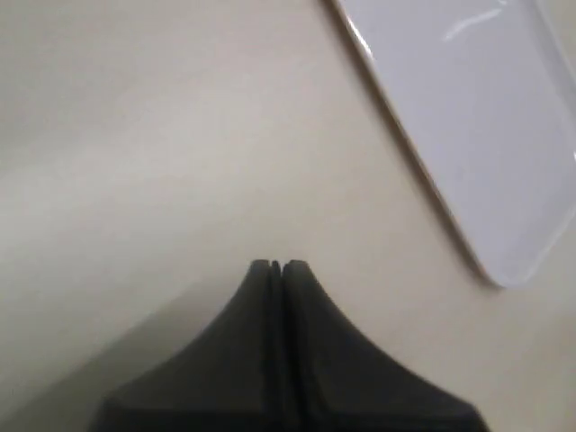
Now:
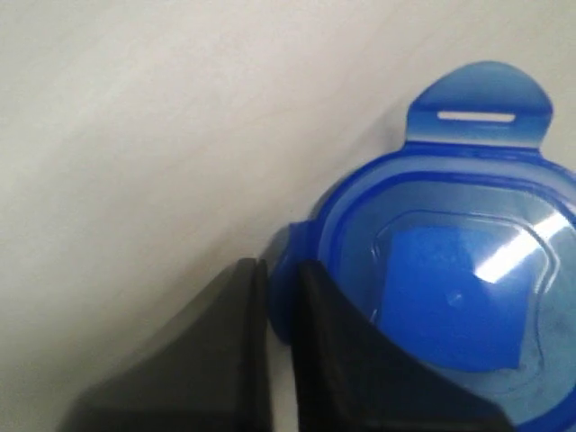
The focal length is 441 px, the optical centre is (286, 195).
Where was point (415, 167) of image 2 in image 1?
out of view
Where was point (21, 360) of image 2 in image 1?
out of view
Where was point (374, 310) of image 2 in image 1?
out of view
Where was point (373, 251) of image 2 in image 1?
out of view
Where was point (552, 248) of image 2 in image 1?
out of view
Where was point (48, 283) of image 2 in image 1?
out of view
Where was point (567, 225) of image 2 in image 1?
out of view
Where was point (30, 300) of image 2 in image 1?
out of view
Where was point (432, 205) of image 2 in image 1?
out of view
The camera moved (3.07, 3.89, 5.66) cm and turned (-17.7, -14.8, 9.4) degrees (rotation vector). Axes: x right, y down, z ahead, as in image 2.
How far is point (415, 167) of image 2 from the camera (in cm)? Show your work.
In image 1: out of view, so can't triangulate
Depth: about 12.3 cm
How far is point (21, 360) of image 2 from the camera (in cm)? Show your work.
In image 1: out of view, so can't triangulate
Depth: about 10.9 cm
